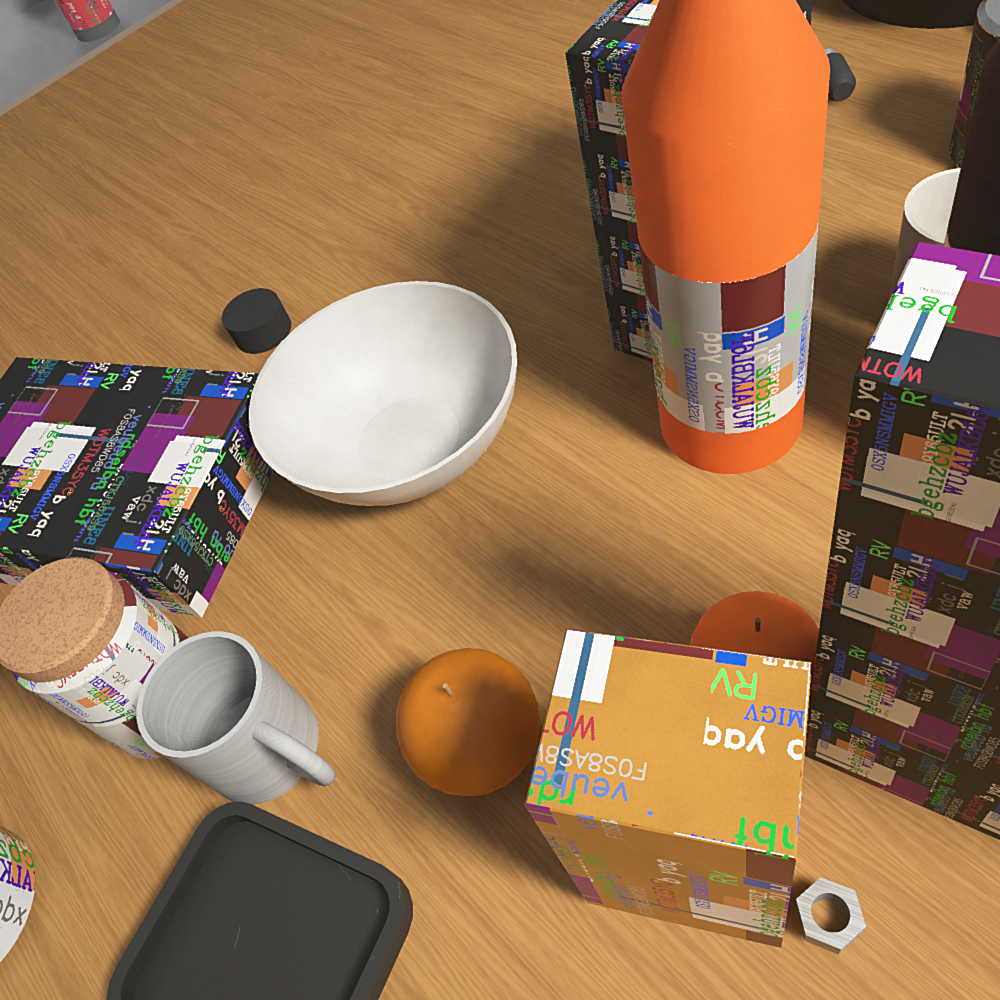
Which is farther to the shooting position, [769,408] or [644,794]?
[769,408]

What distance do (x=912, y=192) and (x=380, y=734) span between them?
44.4 cm

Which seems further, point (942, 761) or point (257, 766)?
point (257, 766)

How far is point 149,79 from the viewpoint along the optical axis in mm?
1027

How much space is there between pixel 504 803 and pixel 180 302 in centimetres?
52.3

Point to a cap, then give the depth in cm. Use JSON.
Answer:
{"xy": [256, 320], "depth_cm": 70.3}

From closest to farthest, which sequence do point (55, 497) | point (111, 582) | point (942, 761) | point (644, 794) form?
point (644, 794)
point (942, 761)
point (111, 582)
point (55, 497)

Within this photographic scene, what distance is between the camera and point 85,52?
3.568ft

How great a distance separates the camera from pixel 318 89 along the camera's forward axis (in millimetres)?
933

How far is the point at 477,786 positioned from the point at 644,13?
0.398m

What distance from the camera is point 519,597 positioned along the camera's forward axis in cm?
54.2

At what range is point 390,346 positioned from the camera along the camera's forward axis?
2.140ft

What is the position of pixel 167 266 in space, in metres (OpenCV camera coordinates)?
(-0.295, -0.207, 0.813)

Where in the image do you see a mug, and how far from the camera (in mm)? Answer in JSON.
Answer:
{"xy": [213, 703], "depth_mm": 523}

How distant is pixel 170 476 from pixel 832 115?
1.897ft

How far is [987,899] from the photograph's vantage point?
1.324ft

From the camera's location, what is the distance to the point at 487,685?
443mm

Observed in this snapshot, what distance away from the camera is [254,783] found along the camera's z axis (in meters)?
0.482

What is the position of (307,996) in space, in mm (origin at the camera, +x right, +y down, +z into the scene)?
(-92, 238, 439)
